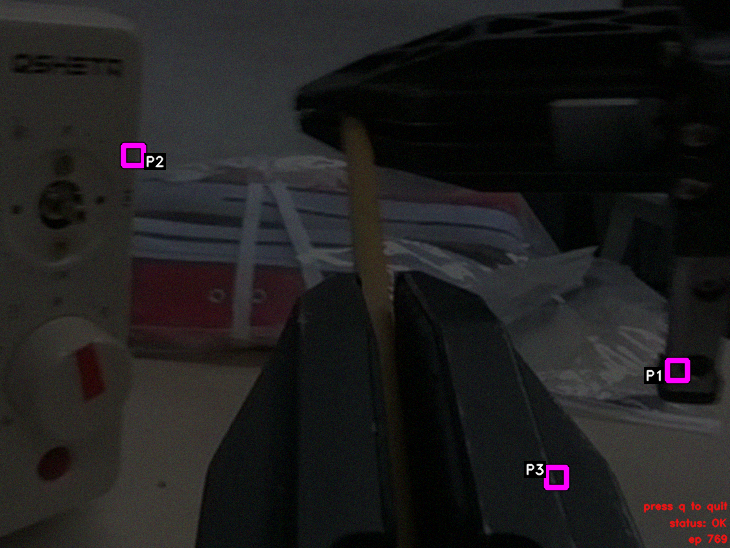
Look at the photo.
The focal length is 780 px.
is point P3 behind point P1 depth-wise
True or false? False
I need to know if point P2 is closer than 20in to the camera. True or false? True
